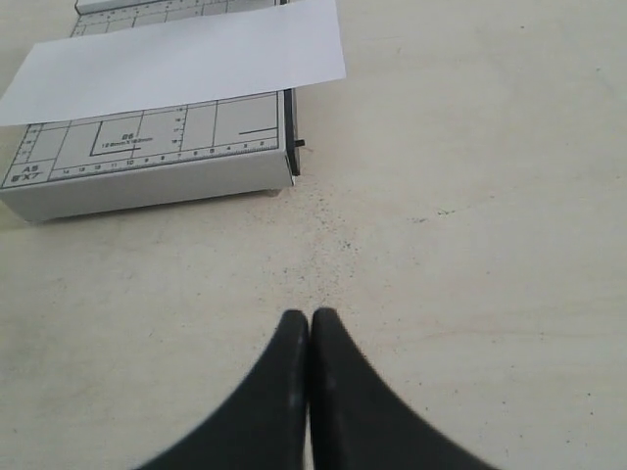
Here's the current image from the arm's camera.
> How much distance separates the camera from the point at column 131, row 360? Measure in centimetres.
Roughly 24.8cm.
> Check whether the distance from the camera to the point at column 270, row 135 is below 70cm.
yep
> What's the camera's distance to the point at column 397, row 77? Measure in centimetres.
About 35.7cm.
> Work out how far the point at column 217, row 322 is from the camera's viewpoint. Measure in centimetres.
Approximately 25.4cm.
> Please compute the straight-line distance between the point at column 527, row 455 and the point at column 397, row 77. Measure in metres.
Approximately 0.256m.
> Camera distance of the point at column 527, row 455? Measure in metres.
Its depth is about 0.196m.
